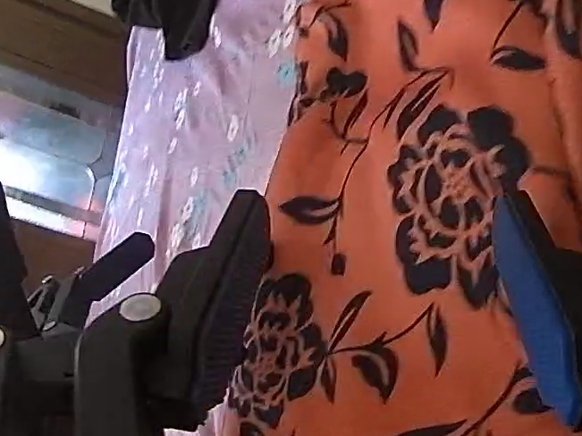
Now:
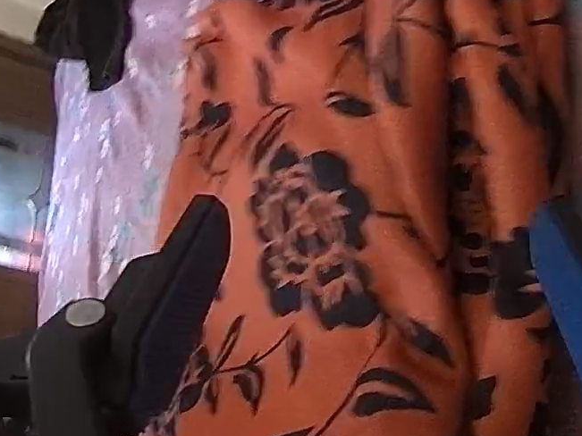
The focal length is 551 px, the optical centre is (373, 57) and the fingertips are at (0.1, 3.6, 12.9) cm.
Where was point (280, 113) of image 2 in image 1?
[432, 77]
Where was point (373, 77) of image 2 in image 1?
[548, 33]
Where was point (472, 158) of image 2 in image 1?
out of view
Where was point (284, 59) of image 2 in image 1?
[442, 19]
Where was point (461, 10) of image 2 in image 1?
out of view
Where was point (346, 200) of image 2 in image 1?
[503, 157]
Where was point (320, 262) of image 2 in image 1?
[471, 233]
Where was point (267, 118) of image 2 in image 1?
[416, 82]
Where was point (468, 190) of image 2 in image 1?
out of view
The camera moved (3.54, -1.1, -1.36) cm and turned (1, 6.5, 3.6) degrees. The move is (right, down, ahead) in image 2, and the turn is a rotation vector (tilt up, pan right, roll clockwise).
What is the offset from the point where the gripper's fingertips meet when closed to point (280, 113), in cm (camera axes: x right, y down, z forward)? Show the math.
Same point in image 1: (432, 77)
Lens distortion: small
With the camera's turn undone = (432, 77) rotated by (-1, -6.5, -3.6) degrees = (371, 85)
Parallax in x = 371 − 280 = 91 px
Pixels from centre = 371 − 373 = -2 px
Depth = (focal length × move right − pixels from centre × move ahead) / parallax = (551 × 3.54 − (-2) × (-1.36)) / 91 = (1950.54 − 2.72) / 91 = 1947.82 / 91 = 21.4 cm
Right of the camera = (x − centre x) × depth / focal length = (280 − 373) × 21.4 / 551 = -3.6 cm
Down from the camera = (y − centre y) × depth / focal length = (113 − 57) × 21.4 / 551 = 2.2 cm
From the fingertips = (right, down, depth) − fingertips = (-3.6, 2.2, 21.4) − (0.1, 3.6, 12.9) = (-3.7, -1.4, 8.5) cm
Would the fingertips close on that exact spot? no
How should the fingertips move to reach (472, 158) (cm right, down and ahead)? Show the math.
Same point in image 1: out of view, so can't triangulate
Estimated depth ≈ 14.9 cm
Right of the camera = (x − centre x) × depth / focal length = (472 − 373) × 14.9 / 551 = 2.7 cm
Down from the camera = (y − centre y) × depth / focal length = (158 − 57) × 14.9 / 551 = 2.7 cm
From the fingertips = (right, down, depth) − fingertips = (2.7, 2.7, 14.9) − (0.1, 3.6, 12.9) = (2.6, -0.9, 2.0) cm
Would the fingertips close on that exact spot? no
